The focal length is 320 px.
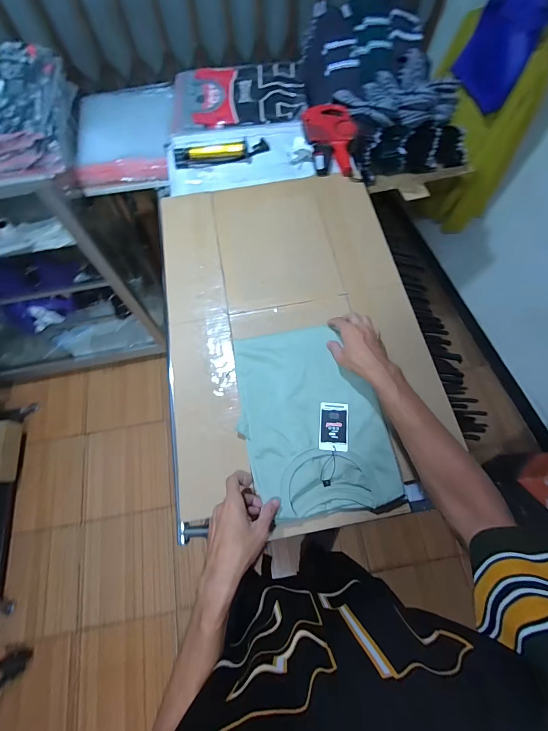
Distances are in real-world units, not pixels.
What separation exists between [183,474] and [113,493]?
1159mm

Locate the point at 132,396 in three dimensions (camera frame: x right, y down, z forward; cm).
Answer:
(-72.4, 16.0, 165.9)

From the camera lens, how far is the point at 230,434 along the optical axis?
0.600m

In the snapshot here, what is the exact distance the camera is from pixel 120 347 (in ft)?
5.435

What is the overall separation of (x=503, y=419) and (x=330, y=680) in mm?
1612

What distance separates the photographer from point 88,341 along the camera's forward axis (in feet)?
5.231

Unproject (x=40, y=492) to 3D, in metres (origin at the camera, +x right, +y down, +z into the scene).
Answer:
(-1.073, 0.584, 1.486)

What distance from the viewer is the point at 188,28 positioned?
1504 millimetres

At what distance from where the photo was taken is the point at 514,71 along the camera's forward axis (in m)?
1.032

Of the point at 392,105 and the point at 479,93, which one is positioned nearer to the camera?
the point at 392,105

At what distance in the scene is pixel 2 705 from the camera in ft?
3.909

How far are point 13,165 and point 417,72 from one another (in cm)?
106.6

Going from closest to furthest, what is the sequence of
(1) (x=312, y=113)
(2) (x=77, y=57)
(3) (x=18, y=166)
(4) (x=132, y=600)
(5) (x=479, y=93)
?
(3) (x=18, y=166), (1) (x=312, y=113), (5) (x=479, y=93), (4) (x=132, y=600), (2) (x=77, y=57)

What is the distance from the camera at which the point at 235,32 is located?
152.8 centimetres

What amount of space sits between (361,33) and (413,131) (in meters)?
0.340

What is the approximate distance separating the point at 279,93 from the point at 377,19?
1.152 feet

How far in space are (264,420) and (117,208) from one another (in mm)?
1162

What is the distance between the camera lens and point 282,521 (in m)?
0.527

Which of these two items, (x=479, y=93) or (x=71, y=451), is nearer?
(x=479, y=93)

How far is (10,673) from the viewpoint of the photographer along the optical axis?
3.999 ft

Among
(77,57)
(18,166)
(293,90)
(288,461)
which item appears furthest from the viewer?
(77,57)

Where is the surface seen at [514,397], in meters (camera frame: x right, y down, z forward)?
(1.152, 0.153, 1.546)

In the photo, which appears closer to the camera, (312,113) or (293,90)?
(312,113)
